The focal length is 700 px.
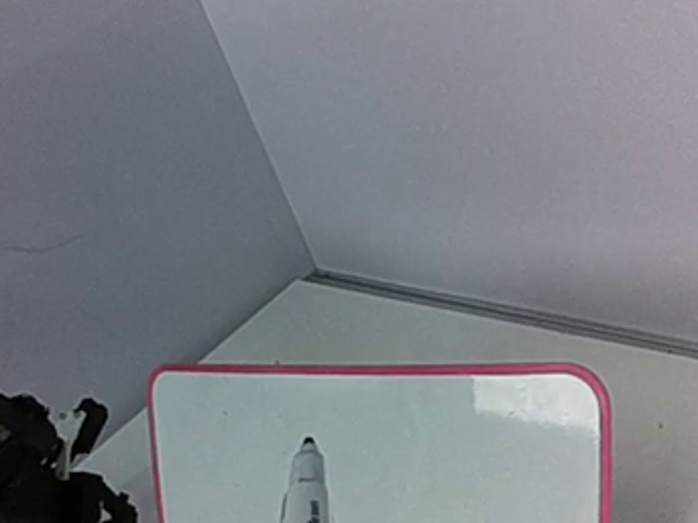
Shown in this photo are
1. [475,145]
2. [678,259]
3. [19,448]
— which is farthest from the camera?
[475,145]

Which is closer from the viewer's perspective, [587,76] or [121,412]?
[587,76]

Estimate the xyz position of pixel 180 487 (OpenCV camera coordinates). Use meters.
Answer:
(-0.126, 0.171, 0.500)

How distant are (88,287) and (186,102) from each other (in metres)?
0.297

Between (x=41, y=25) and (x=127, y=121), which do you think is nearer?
(x=41, y=25)

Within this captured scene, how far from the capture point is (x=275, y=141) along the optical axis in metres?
1.030

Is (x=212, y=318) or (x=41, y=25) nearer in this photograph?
(x=41, y=25)

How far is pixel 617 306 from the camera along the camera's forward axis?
2.471 feet

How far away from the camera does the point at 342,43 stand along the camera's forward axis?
0.815 meters

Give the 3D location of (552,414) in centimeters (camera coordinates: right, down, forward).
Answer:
(10.9, 8.1, 35.8)

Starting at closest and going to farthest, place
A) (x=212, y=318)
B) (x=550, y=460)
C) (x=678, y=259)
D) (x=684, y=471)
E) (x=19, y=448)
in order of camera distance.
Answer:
(x=550, y=460), (x=19, y=448), (x=684, y=471), (x=678, y=259), (x=212, y=318)

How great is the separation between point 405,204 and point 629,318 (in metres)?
0.322

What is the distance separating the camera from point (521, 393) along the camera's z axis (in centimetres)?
36.7

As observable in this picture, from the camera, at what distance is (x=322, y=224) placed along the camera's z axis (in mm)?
1077

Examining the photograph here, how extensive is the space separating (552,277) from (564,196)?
0.389 feet

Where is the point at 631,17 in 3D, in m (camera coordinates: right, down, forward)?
(0.248, -0.212, 0.555)

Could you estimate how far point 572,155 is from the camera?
686mm

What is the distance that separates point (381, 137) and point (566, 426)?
573mm

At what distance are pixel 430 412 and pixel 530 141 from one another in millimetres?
409

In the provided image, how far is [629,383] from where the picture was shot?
0.670 m

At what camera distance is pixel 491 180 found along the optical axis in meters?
0.783

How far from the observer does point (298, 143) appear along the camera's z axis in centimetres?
99.6

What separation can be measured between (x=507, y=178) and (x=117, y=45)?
53.9 cm
